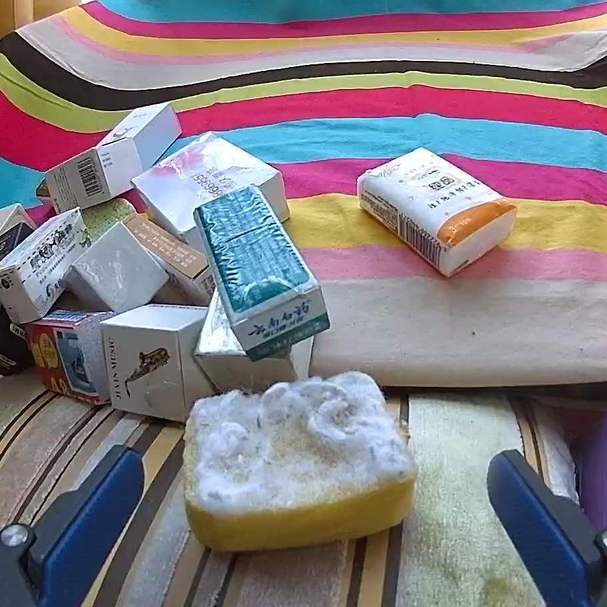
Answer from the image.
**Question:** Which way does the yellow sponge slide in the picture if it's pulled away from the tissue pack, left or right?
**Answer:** left

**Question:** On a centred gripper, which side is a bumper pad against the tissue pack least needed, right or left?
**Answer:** left

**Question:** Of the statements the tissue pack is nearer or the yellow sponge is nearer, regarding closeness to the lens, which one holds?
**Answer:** the yellow sponge is nearer

